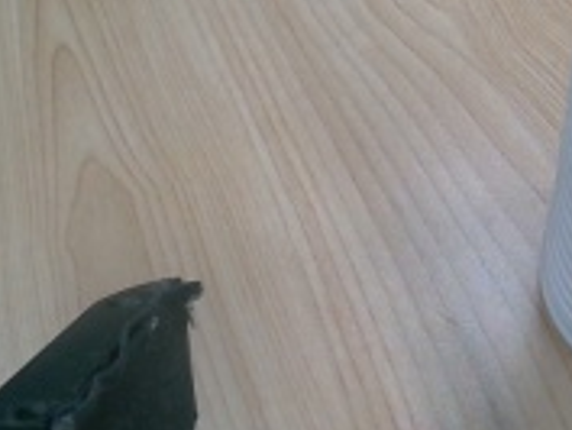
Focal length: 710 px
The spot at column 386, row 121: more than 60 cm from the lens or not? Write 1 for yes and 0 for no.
0
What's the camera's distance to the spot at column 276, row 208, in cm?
about 21.4 cm
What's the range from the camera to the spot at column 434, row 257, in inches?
about 7.6 in
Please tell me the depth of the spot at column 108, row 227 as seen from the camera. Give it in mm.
about 224 mm
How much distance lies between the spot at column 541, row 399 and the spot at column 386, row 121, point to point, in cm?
about 10.2 cm
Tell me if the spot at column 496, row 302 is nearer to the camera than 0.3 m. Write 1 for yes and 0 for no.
1
